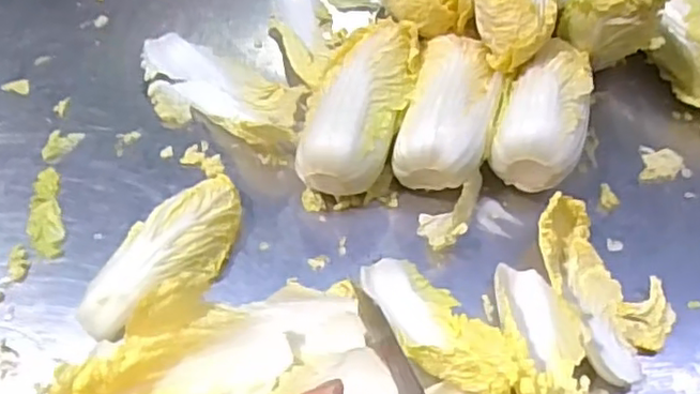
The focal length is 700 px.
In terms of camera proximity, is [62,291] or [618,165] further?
[618,165]

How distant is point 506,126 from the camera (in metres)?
0.533

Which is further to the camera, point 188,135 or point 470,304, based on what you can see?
point 188,135

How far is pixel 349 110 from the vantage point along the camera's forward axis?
532 millimetres

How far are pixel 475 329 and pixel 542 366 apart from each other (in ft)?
0.178

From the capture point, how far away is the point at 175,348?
453mm

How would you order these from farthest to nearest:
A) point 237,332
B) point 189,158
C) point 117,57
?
1. point 117,57
2. point 189,158
3. point 237,332

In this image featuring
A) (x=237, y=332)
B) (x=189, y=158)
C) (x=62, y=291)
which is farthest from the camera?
(x=189, y=158)

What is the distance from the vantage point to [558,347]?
0.483m

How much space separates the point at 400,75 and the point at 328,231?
0.139 meters

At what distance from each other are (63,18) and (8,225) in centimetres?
22.1

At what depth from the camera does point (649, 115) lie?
62.4 cm

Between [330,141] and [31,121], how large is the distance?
266 mm

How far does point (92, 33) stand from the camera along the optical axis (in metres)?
0.650

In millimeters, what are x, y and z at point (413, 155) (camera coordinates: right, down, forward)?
(48, -31, 527)

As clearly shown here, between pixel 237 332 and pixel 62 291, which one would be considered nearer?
pixel 237 332

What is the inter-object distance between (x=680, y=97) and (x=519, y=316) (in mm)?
251

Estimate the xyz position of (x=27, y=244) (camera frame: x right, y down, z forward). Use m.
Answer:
(-0.244, 0.036, 0.534)

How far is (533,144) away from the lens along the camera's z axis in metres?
0.522

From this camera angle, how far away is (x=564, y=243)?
53.8 centimetres

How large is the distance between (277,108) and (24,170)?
211 mm

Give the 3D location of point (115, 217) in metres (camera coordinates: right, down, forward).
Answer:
(-0.184, 0.016, 0.551)

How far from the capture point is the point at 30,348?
0.496 metres
